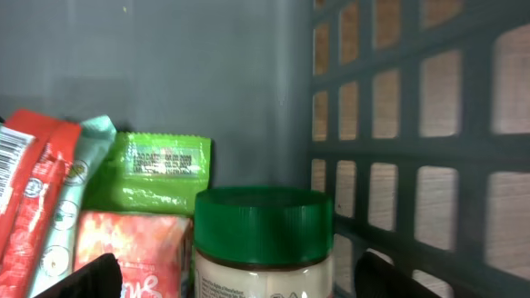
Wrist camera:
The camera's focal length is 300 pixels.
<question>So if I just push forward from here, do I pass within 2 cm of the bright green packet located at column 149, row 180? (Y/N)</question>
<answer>N</answer>
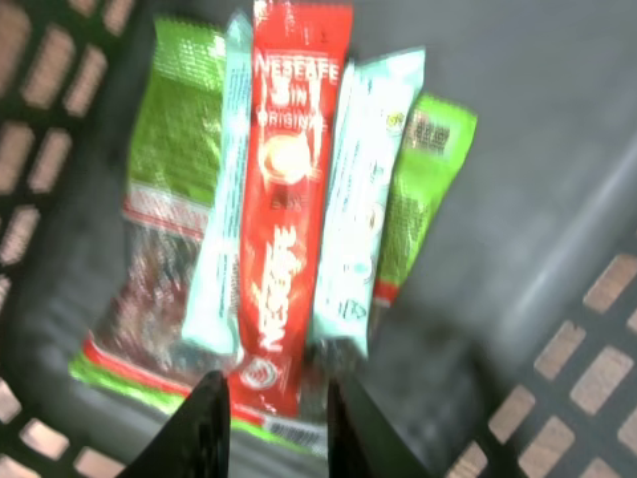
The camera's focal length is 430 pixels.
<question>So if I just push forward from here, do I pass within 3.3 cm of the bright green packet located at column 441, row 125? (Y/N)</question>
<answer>N</answer>
